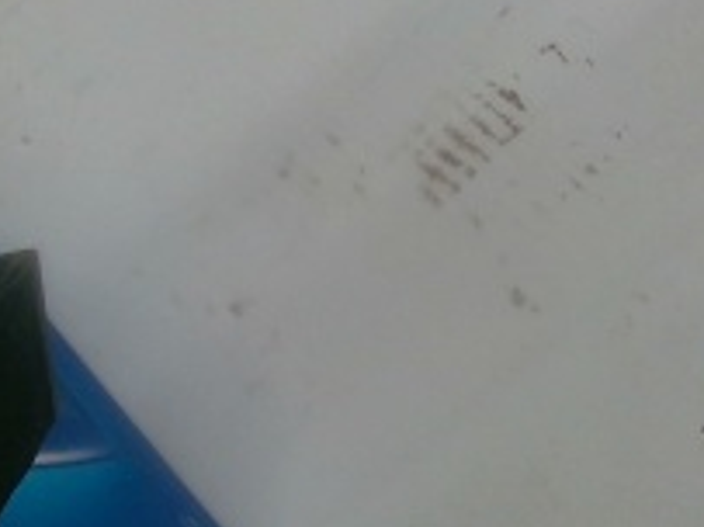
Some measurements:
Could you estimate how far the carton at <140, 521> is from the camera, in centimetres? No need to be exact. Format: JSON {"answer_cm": 31}
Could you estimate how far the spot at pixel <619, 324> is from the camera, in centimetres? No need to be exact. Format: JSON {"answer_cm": 38}
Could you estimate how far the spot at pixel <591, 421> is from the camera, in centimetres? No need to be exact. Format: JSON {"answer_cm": 38}
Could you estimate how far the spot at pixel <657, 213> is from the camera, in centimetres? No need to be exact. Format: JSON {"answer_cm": 38}
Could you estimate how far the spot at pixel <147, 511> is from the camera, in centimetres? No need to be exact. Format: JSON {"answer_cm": 33}
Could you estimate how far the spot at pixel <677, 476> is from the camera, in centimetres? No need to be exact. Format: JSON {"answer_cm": 37}
